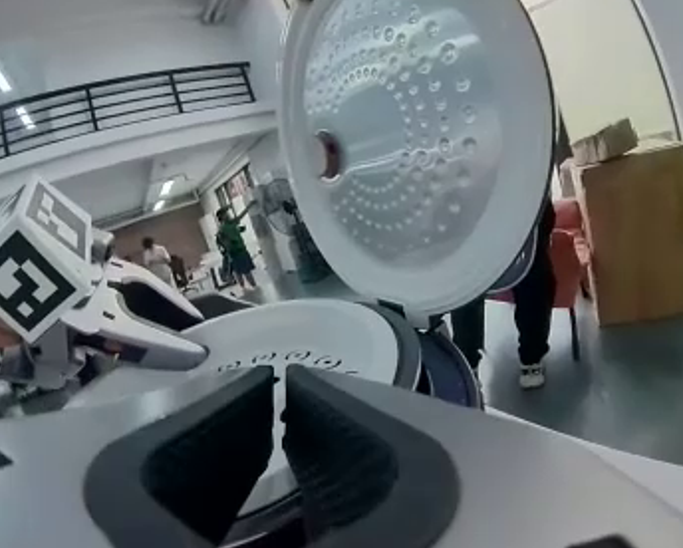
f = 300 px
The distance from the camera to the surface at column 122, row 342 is 0.20 metres.
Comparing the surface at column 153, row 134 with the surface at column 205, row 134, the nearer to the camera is the surface at column 153, row 134.
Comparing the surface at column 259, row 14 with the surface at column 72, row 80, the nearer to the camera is the surface at column 72, row 80.
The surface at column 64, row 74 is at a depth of 2.59 metres.
